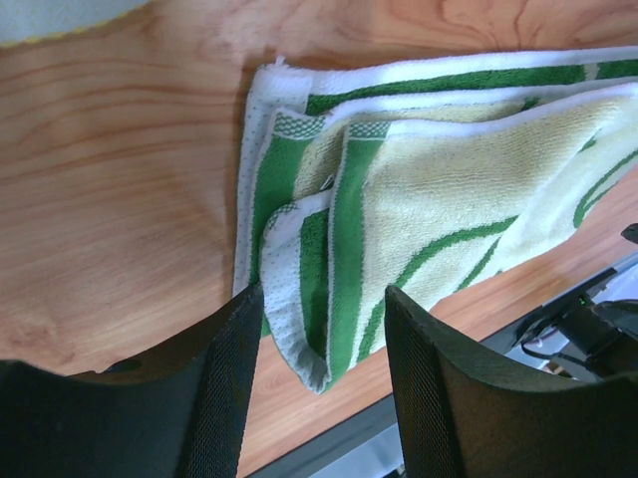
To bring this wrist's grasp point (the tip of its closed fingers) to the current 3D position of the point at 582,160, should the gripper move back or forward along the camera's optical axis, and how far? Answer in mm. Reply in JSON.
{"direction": "forward", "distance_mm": 60}

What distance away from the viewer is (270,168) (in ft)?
0.392

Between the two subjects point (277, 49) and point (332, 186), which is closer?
point (277, 49)

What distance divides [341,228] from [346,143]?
33 mm

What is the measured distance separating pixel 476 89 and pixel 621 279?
69.4 cm

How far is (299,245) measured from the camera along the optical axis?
0.470ft

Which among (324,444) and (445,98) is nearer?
(445,98)

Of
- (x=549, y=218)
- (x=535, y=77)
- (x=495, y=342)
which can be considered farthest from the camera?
(x=495, y=342)

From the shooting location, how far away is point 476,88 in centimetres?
14.8

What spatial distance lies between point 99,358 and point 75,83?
108mm

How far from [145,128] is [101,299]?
6.5 cm

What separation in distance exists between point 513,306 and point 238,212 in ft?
1.299

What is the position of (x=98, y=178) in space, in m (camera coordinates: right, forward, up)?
(-0.061, 0.103, 0.017)

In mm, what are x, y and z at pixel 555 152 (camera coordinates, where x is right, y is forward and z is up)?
(105, 175, 41)

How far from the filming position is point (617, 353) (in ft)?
1.596

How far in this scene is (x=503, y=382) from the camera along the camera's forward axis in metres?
0.066

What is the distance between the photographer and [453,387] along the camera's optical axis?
0.071m

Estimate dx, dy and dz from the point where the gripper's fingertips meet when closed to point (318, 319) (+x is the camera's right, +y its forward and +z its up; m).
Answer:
(-0.002, 0.025, -0.014)

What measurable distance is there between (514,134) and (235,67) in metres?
0.120

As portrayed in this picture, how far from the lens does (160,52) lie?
90 mm

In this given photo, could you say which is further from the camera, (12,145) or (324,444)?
(324,444)

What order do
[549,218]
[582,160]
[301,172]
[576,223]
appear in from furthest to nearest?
[576,223], [549,218], [582,160], [301,172]

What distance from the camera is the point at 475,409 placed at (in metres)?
0.060

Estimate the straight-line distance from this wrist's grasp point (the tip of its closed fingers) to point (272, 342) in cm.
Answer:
7.6

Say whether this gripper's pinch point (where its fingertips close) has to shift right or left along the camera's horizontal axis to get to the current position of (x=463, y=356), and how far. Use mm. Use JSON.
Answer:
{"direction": "right", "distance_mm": 31}

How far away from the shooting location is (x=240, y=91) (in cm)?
10.7

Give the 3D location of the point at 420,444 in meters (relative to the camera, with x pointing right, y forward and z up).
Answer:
(0.023, 0.093, -0.049)
